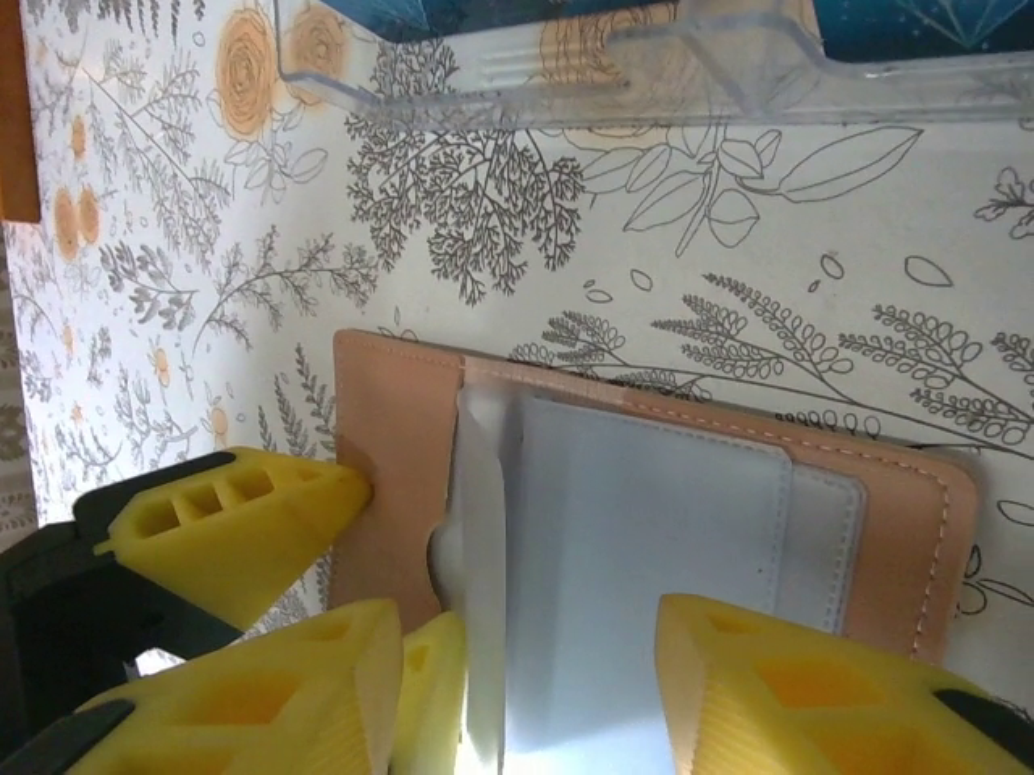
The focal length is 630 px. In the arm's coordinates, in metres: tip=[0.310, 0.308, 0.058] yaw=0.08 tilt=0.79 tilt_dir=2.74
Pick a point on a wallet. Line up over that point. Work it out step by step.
Wallet: pixel (546, 501)
Going straight down, the gripper lands at: (672, 546)
Gap right in the picture ≈ -0.032 m
Gap up in the picture ≈ 0.005 m
Picture right, in the arm's axes = (cos(yaw), sin(yaw)) = (cos(0.08), sin(0.08)) = (0.997, 0.080)
Picture up, in the arm's axes = (-sin(yaw), cos(yaw)) = (-0.080, 0.997)
Move = gap right × picture right + gap up × picture up = -0.032 × (0.997, 0.080) + 0.005 × (-0.080, 0.997) = (-0.032, 0.002) m
New position = tip + move = (0.310, 0.308) + (-0.032, 0.002) = (0.278, 0.310) m
Distance to move = √((-0.032)² + 0.002²) = 0.032 m
Already lined up (within 0.02 m)? 0.032 ≥ 0.02, so no
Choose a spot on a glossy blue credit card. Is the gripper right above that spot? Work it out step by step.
Glossy blue credit card: pixel (385, 25)
Going straight down, the gripper lands at: (672, 546)
Gap right in the picture ≈ -0.065 m
Gap up in the picture ≈ 0.115 m
Picture right, in the arm's axes = (cos(yaw), sin(yaw)) = (cos(0.08), sin(0.08)) = (0.997, 0.080)
Picture up, in the arm's axes = (-sin(yaw), cos(yaw)) = (-0.080, 0.997)
Move = gap right × picture right + gap up × picture up = -0.065 × (0.997, 0.080) + 0.115 × (-0.080, 0.997) = (-0.074, 0.109) m
New position = tip + move = (0.310, 0.308) + (-0.074, 0.109) = (0.236, 0.417) m
Distance to move = √((-0.074)² + 0.109²) = 0.132 m
Lined up (within 0.02 m)? 0.132 ≥ 0.02, so no
